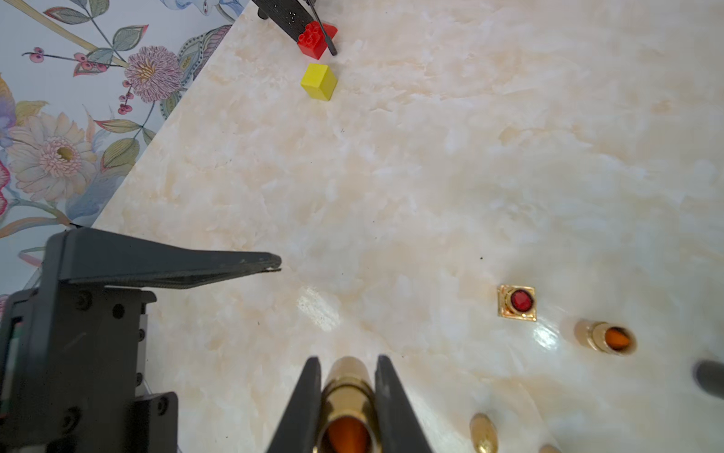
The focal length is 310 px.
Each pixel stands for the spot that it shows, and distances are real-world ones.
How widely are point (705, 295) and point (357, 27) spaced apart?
1.364ft

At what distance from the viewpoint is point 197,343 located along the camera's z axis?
0.363 meters

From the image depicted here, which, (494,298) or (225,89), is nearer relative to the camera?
(494,298)

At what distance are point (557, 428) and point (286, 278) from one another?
0.261 metres

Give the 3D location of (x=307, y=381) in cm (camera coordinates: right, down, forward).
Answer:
(-1.5, 3.8, 8.5)

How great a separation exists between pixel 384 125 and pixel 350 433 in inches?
12.26

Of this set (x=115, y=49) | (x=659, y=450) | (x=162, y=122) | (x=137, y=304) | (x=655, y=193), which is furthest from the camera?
(x=162, y=122)

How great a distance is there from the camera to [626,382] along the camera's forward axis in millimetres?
234

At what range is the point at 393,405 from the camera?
0.077 metres

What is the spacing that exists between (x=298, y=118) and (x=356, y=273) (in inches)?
8.19

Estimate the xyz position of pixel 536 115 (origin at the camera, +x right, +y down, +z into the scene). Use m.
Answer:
(0.166, -0.099, 0.294)

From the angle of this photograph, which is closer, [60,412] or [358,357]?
[60,412]

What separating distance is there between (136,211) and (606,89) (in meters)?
0.606

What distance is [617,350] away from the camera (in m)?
0.194

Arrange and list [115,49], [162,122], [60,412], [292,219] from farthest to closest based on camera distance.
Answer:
[162,122] → [115,49] → [292,219] → [60,412]

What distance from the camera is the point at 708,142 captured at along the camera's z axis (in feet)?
0.812

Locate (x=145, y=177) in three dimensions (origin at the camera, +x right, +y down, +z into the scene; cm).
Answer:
(-34.8, -7.4, 47.3)

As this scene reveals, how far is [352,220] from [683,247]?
26.4 centimetres

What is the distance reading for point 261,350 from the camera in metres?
0.333

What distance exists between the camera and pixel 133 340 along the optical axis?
5.19 inches

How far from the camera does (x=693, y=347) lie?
22.6 cm

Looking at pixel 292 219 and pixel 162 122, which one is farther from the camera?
pixel 162 122

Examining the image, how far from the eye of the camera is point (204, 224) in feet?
1.328
